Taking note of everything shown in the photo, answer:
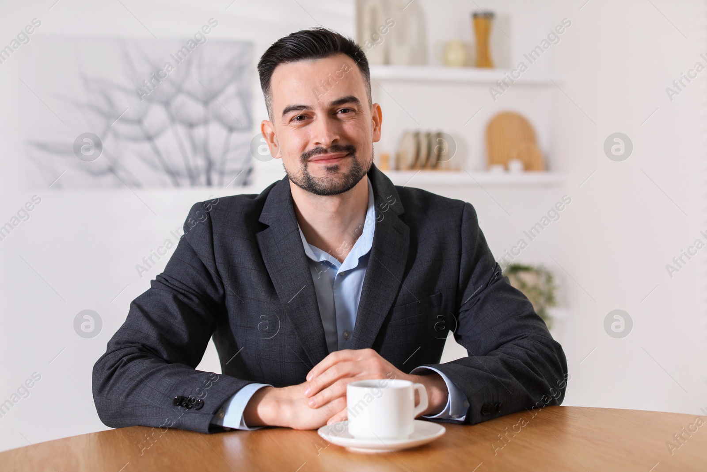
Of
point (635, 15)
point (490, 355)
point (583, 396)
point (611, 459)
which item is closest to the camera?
point (611, 459)

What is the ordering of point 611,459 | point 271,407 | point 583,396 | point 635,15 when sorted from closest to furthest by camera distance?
point 611,459 < point 271,407 < point 635,15 < point 583,396

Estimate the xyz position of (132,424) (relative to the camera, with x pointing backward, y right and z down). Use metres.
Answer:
(-1.18, -0.46, 0.39)

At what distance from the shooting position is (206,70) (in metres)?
3.37

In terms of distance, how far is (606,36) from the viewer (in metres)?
3.36

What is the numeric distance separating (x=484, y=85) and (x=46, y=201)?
9.19ft

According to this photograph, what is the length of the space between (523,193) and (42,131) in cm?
300

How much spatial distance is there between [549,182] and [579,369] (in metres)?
1.23

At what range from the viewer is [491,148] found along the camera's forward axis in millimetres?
3809

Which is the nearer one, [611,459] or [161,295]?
[611,459]

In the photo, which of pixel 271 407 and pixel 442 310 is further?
pixel 442 310

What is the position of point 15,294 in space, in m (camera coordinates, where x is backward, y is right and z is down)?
(-3.11, -1.85, 0.32)

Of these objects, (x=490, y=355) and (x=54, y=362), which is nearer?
(x=490, y=355)

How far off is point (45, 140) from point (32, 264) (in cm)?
70

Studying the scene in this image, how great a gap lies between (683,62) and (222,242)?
94.3 inches

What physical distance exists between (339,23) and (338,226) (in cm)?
213

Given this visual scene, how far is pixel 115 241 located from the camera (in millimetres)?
3227

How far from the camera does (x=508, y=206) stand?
12.7ft

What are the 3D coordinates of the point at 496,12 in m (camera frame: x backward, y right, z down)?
(-3.89, 0.98, -1.53)

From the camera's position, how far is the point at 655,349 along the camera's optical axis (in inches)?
114

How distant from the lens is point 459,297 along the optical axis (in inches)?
64.4

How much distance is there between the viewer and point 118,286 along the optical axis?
10.6 ft

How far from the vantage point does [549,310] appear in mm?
3682
